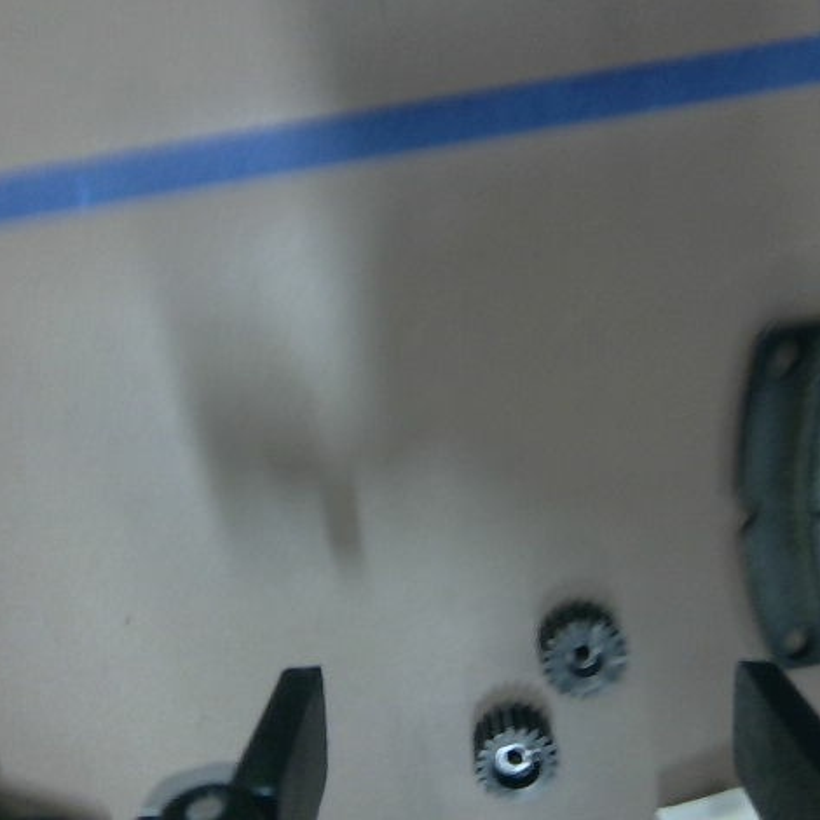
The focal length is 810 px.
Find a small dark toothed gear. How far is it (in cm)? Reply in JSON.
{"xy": [581, 641], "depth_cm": 20.1}
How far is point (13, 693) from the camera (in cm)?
20.3
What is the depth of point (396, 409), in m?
0.193
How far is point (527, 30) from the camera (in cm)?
17.5
